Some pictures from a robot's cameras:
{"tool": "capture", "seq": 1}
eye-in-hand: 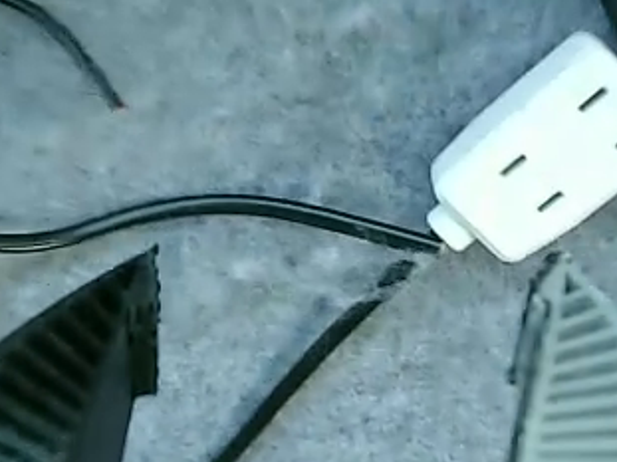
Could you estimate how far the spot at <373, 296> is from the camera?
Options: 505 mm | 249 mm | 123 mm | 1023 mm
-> 249 mm
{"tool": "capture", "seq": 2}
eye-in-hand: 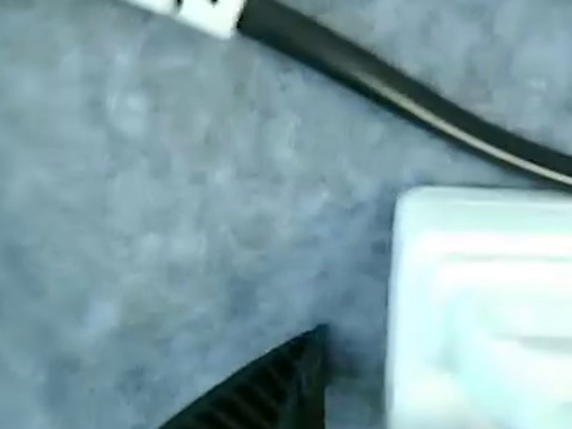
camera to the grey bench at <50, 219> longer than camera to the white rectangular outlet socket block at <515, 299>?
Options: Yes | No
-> Yes
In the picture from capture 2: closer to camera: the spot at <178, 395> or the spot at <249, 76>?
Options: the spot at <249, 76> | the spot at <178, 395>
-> the spot at <249, 76>
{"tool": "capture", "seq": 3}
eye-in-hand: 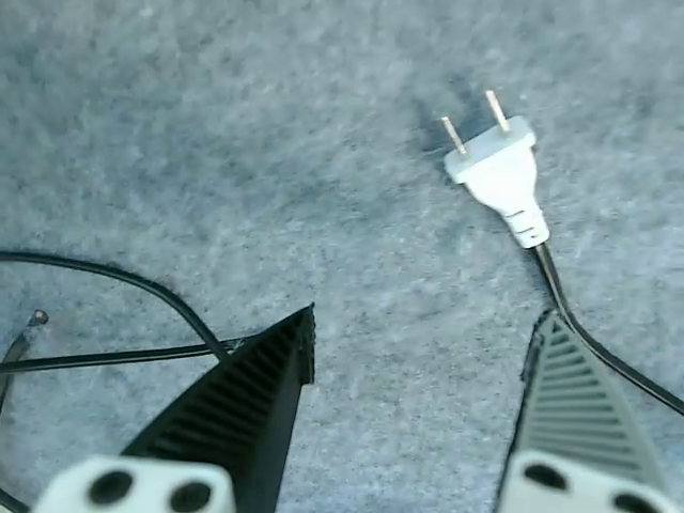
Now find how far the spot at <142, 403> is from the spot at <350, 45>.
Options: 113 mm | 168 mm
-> 168 mm
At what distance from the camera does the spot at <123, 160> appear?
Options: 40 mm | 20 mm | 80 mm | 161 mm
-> 161 mm
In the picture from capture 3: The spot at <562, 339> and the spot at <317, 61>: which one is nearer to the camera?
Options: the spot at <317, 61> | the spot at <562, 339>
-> the spot at <562, 339>
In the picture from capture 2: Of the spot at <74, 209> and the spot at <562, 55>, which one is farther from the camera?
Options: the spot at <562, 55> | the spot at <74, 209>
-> the spot at <74, 209>
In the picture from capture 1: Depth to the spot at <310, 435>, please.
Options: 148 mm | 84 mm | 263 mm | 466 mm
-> 263 mm
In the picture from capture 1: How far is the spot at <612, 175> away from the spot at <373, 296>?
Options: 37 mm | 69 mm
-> 69 mm
